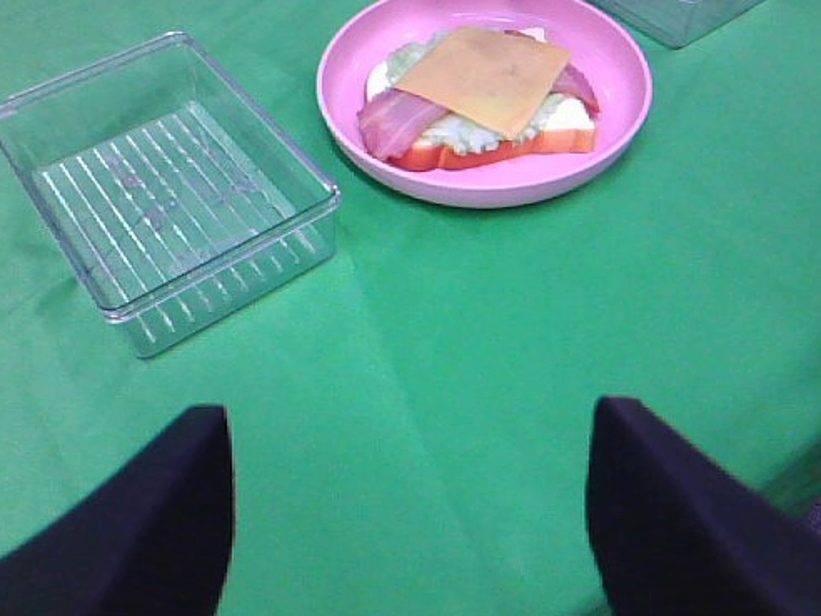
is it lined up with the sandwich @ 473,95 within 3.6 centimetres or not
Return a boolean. false
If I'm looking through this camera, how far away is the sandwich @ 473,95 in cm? roughly 50.6 centimetres
